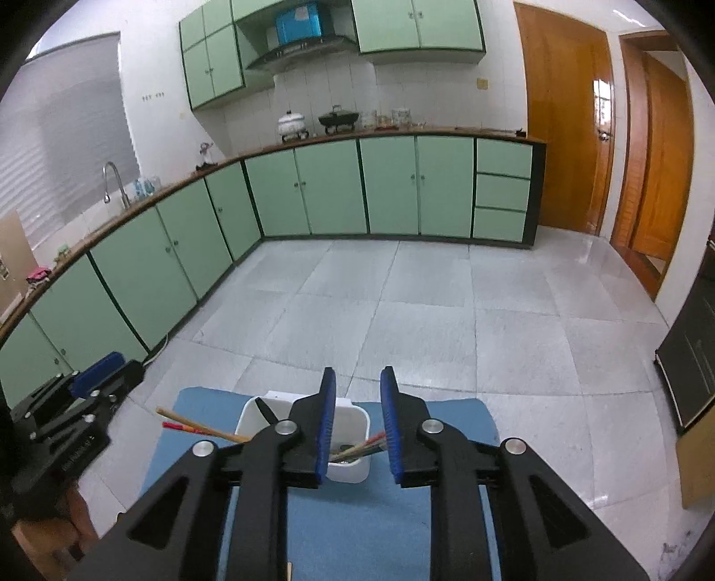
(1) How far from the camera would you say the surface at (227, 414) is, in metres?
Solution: 0.426 metres or so.
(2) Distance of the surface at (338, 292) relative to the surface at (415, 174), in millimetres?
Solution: Best guess: 897 millimetres.
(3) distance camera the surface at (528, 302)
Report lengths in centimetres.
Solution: 127.4 centimetres from the camera.
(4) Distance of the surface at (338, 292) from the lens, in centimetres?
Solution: It's about 153.7 centimetres away.
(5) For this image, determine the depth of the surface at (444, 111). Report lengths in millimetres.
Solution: 1643 millimetres or so.
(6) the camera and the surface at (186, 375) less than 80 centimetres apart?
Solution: no
